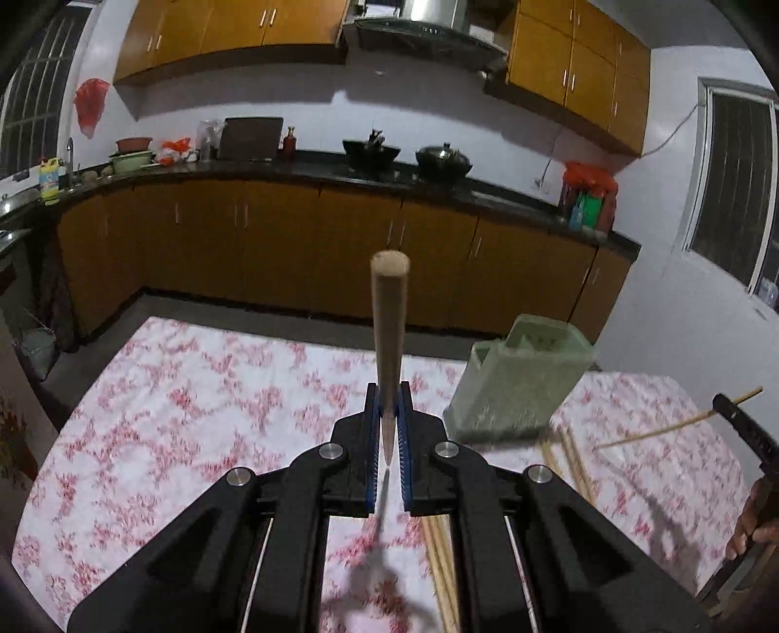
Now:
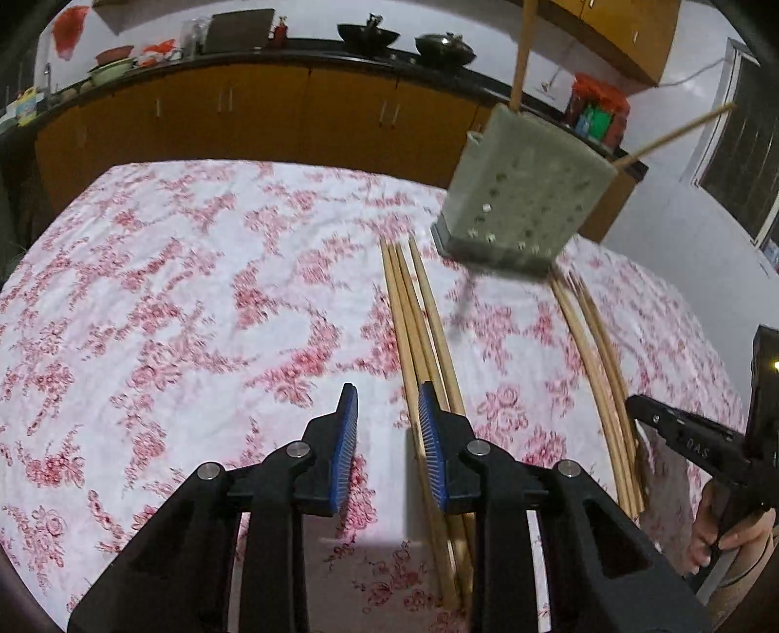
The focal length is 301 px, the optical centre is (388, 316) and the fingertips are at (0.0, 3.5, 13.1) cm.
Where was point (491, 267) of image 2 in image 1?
[492, 443]
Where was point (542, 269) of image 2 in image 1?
[534, 434]
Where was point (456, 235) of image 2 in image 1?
[463, 429]
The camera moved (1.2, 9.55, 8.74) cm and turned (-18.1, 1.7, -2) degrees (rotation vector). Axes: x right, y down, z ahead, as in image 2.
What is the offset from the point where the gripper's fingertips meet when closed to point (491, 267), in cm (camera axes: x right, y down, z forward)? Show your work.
In image 1: (492, 443)
Lens distortion: too large to triangulate
Estimated depth ≈ 27.5 cm
Right of the camera ≈ 9.9 cm
Down from the camera ≈ -4.7 cm
From the fingertips = (right, down, depth) - fingertips = (9.9, -4.7, 27.5) - (0.0, 3.5, 13.1) = (9.9, -8.2, 14.4) cm
Between the fingers? no
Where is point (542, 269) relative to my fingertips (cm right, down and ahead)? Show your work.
In image 1: (534, 434)
Lens distortion: too large to triangulate
Estimated depth ≈ 28.7 cm
Right of the camera ≈ 16.3 cm
Down from the camera ≈ -4.9 cm
From the fingertips = (right, down, depth) - fingertips = (16.3, -4.9, 28.7) - (0.0, 3.5, 13.1) = (16.3, -8.4, 15.6) cm
Between the fingers? no
